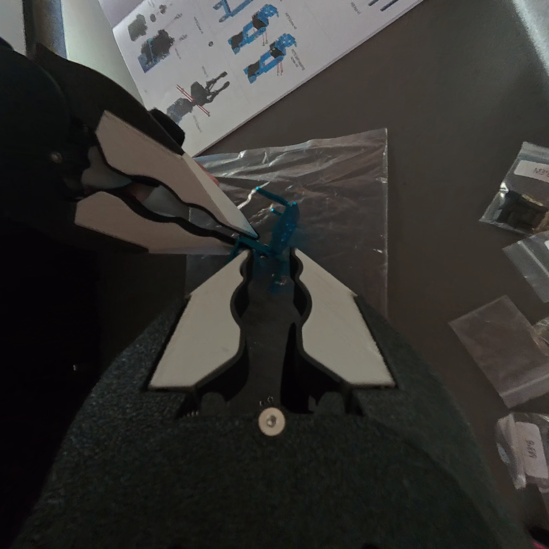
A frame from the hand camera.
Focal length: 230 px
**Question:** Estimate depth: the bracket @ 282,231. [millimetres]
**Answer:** roughly 157 millimetres

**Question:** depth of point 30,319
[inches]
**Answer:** roughly 7.7 inches

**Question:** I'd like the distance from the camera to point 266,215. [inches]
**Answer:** roughly 8.1 inches

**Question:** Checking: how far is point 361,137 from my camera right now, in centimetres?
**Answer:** roughly 18.9 centimetres

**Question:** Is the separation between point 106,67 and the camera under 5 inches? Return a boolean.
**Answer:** false

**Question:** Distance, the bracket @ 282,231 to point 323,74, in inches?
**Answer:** roughly 6.2 inches

